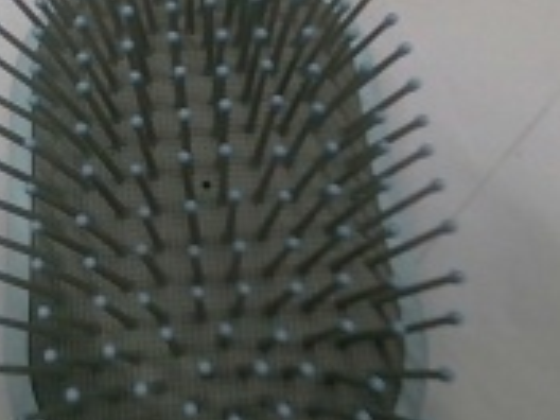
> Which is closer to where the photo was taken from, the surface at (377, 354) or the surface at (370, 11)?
surface at (377, 354)
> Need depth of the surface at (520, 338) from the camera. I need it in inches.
5.5
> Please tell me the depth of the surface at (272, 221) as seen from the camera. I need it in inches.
4.7
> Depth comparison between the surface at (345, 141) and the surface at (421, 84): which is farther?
surface at (421, 84)
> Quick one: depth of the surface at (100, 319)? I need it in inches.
4.1
